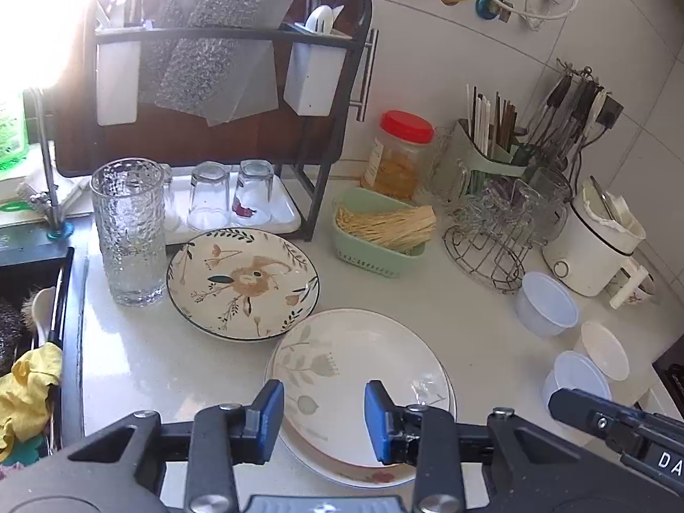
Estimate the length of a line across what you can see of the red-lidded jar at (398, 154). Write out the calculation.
Actual span ≈ 8.7 cm
Edge pixels: (372, 147), (423, 162)
Span in the image = √((423 − 372)² + (162 − 147)²) = 53 px
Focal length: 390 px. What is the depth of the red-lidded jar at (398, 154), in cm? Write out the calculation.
Distance = focal length × actual span / span in the image = 390 × 8.7 / 53 = 64.0 cm
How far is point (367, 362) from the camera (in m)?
0.428
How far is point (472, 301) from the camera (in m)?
0.562
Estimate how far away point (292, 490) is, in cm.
32.2
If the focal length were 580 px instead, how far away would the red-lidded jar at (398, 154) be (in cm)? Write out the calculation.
Distance = focal length × actual span / span in the image = 580 × 8.7 / 53 = 95.2 cm
